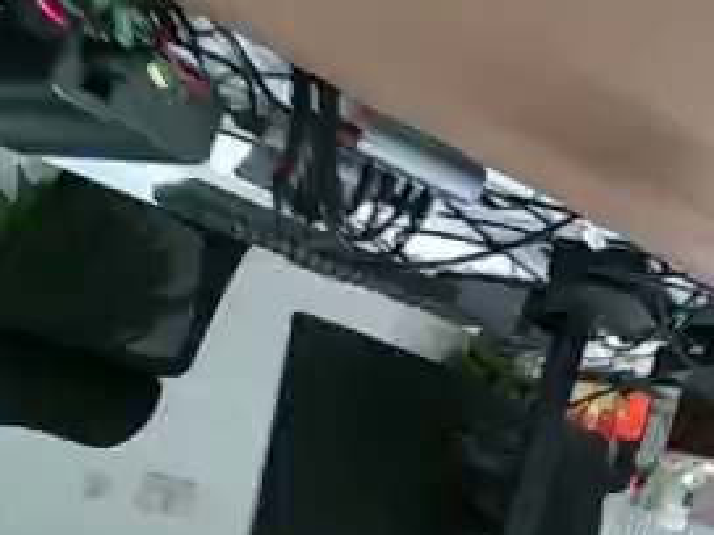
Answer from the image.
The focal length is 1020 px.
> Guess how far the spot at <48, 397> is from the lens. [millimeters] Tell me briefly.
From the lens, the spot at <48, 397> is about 2294 mm away.
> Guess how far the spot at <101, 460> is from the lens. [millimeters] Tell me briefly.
From the lens, the spot at <101, 460> is about 3553 mm away.
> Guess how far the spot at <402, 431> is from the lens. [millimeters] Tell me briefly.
From the lens, the spot at <402, 431> is about 1072 mm away.
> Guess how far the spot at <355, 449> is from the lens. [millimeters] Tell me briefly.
From the lens, the spot at <355, 449> is about 1040 mm away.
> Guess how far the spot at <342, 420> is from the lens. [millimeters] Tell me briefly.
From the lens, the spot at <342, 420> is about 1035 mm away.
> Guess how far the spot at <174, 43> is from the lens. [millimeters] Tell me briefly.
From the lens, the spot at <174, 43> is about 648 mm away.
